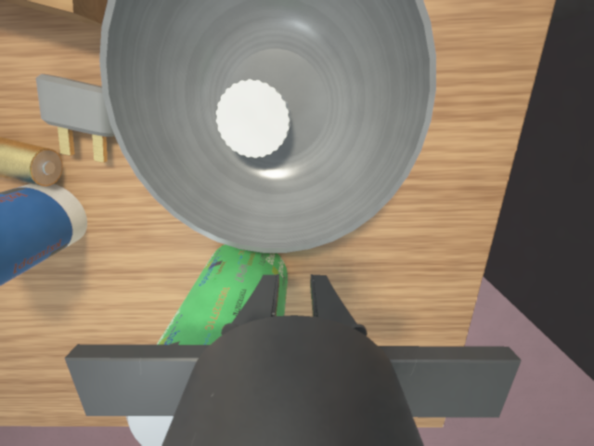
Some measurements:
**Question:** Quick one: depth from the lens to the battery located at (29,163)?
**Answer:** 17.5 centimetres

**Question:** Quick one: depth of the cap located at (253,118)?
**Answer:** 15.6 centimetres

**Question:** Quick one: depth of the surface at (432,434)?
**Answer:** 167.6 centimetres

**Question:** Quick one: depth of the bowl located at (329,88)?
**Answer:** 17.3 centimetres

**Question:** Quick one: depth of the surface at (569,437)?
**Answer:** 165.7 centimetres

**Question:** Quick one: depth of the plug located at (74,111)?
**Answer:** 16.9 centimetres

